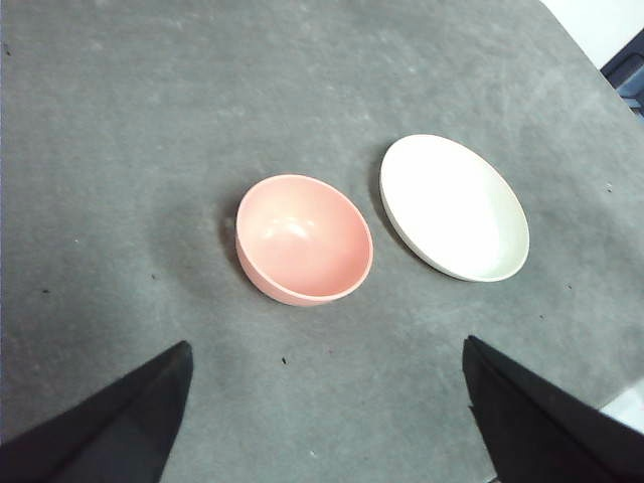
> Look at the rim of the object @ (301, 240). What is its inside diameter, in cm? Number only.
11.6
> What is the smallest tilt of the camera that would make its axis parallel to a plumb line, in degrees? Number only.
39
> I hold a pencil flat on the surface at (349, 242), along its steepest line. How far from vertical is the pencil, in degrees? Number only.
32
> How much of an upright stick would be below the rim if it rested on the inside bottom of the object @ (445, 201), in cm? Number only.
2.1
